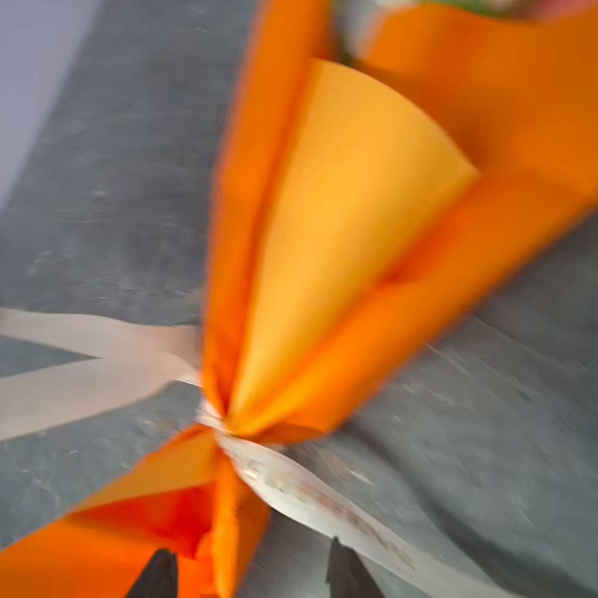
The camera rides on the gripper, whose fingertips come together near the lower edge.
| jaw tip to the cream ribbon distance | 133 mm |
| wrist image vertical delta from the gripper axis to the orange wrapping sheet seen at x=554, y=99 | 95 mm up |
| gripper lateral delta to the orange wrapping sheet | 131 mm to the right |
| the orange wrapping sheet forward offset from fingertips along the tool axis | 134 mm |
